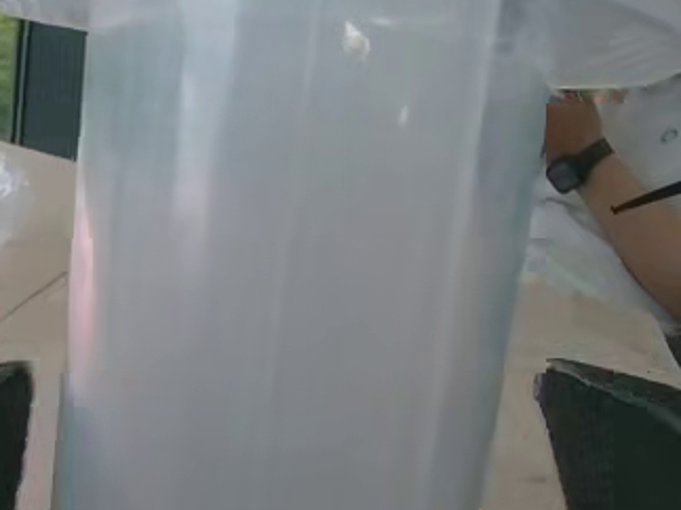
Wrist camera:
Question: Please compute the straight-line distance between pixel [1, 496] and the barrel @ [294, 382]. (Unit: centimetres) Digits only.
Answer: 3.5

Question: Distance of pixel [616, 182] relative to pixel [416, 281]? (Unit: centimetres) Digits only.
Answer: 85.3

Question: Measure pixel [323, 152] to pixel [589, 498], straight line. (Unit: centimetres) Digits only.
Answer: 4.9

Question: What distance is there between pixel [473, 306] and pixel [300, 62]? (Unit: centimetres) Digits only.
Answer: 2.6

